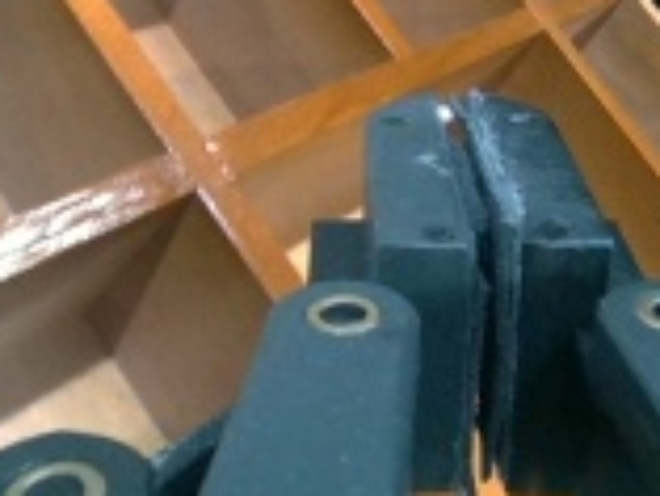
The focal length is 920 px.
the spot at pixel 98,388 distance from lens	7 in
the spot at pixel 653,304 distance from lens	3 in
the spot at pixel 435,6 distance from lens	10 in
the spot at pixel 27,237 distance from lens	5 in
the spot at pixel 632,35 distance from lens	11 in
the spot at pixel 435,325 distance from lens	3 in
